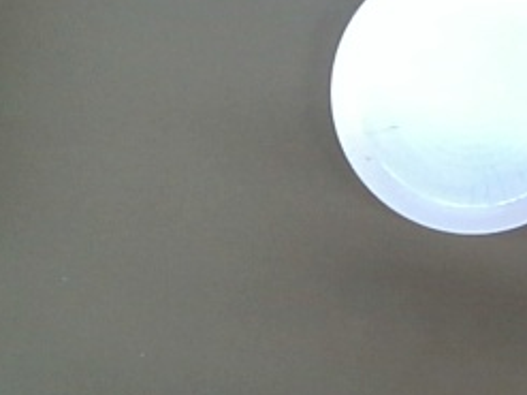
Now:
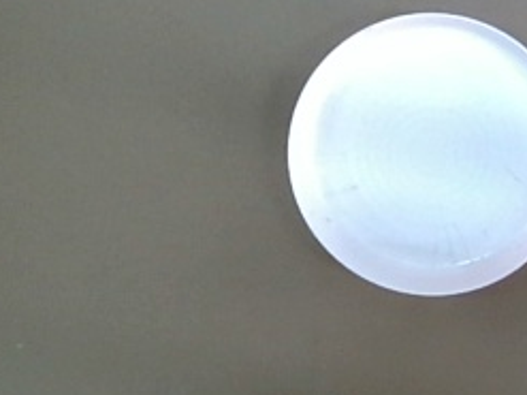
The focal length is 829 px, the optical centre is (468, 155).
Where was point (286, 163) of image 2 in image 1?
[329, 100]
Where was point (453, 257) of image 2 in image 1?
[490, 196]
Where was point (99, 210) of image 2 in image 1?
[146, 144]
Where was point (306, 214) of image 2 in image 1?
[347, 152]
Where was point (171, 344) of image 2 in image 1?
[212, 279]
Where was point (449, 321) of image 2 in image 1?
[484, 261]
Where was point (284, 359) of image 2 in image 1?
[322, 296]
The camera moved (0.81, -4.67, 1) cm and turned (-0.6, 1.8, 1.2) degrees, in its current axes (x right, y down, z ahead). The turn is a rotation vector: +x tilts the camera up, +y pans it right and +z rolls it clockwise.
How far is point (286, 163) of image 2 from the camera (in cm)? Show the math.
Match in image 1: (329, 100)
Lens distortion: small
Corrected for the turn = (329, 100) rotated by (0.6, -1.8, -1.2) degrees = (301, 94)
Parallax in y = 94 - 163 = -69 px
Pixels from centre = 94 - 155 = -61 px
Depth = (focal length * move down - pixels from centre * move ahead) / parallax = (829 * (-4.67) - (-61) * 1) / (-69) = (-3871.43 - (-61)) / (-69) = -3810.43 / (-69) = 55.2 cm
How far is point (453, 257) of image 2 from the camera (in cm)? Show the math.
Match in image 1: (490, 196)
Lens distortion: small
Corrected for the turn = (490, 196) rotated by (0.6, -1.8, -1.2) degrees = (465, 187)
Parallax in y = 187 - 257 = -70 px
Pixels from centre = 187 - 155 = 32 px
Depth = (focal length * move down - pixels from centre * move ahead) / parallax = (829 * (-4.67) - 32 * 1) / (-70) = (-3871.43 - 32) / (-70) = -3903.43 / (-70) = 55.8 cm
